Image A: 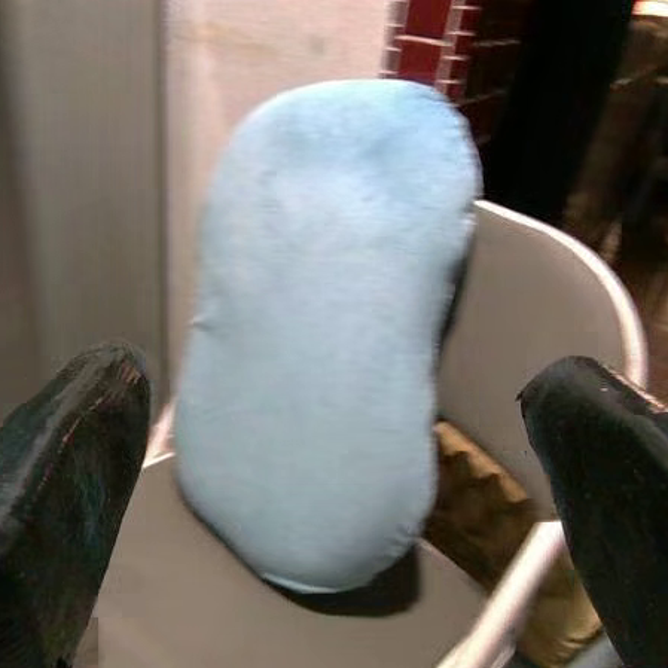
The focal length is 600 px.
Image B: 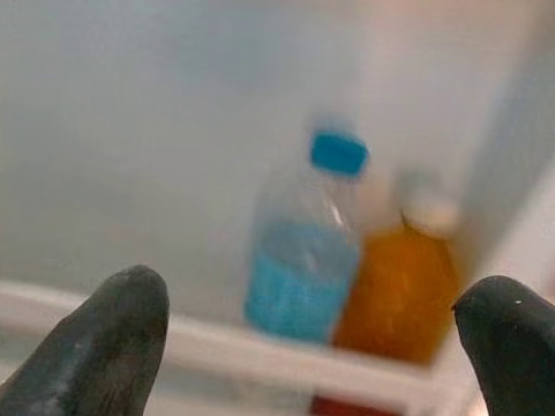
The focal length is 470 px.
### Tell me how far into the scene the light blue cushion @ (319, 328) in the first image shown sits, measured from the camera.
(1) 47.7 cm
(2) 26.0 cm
(1)

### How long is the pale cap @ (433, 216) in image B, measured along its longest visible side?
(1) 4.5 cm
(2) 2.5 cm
(1)

